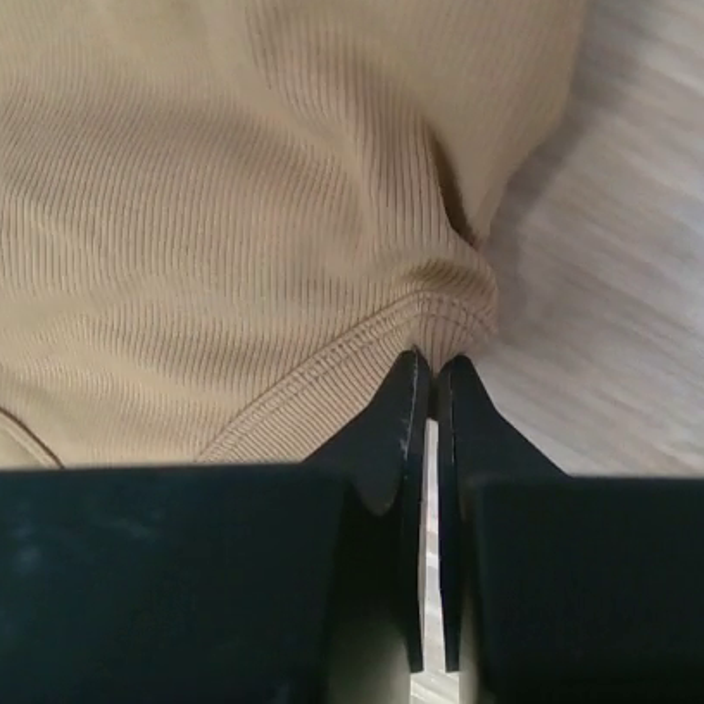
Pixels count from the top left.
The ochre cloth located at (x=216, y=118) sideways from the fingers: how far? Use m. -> 0.05 m left, approximately.
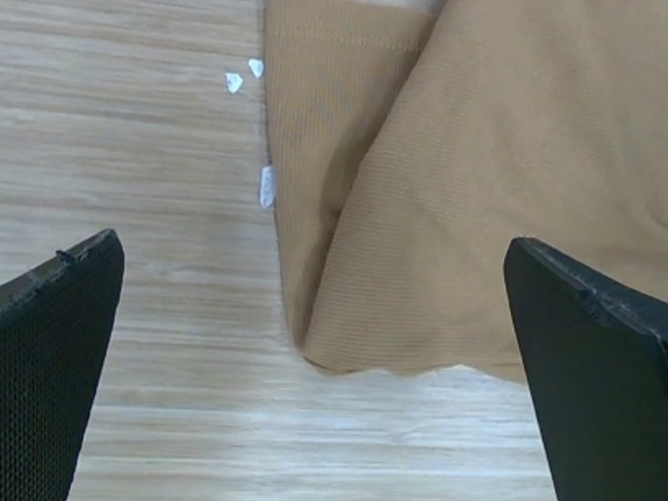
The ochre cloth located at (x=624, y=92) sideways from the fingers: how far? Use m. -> 0.13 m right, approximately.
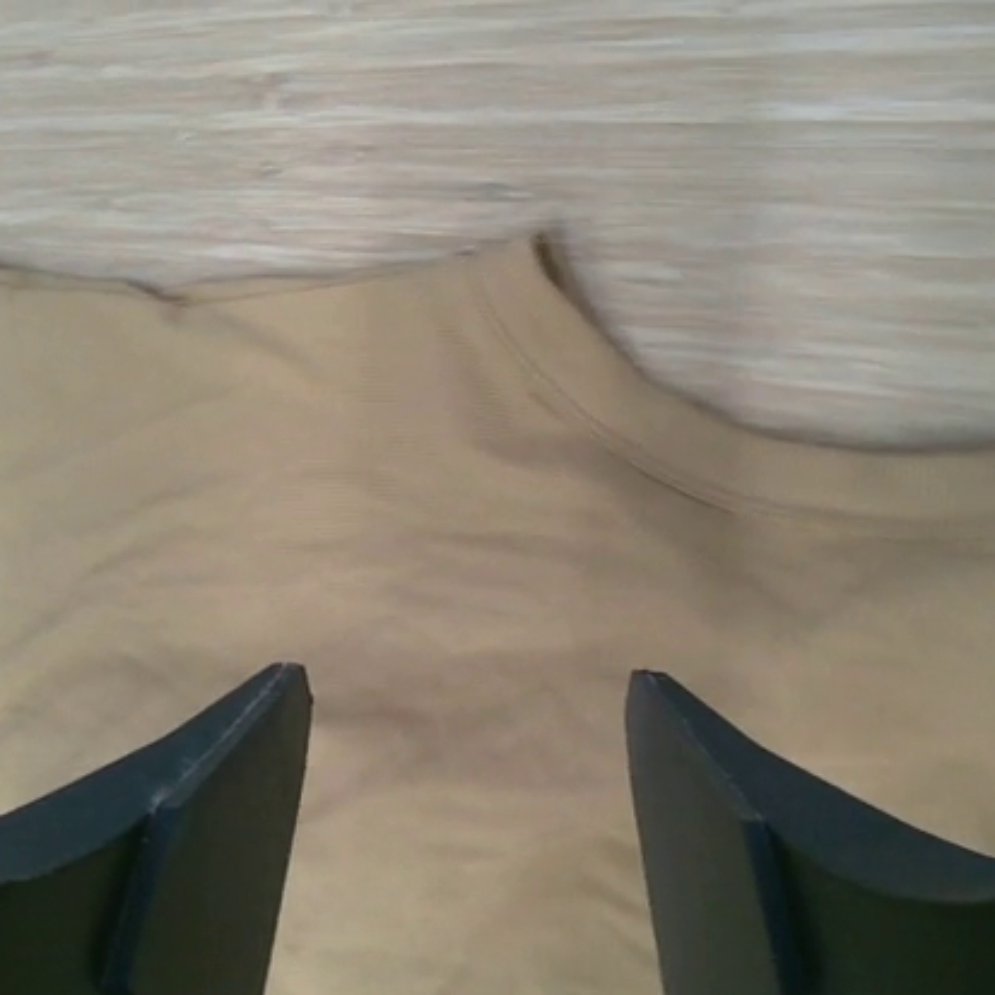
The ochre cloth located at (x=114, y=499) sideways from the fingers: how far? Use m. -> 0.14 m left, approximately.
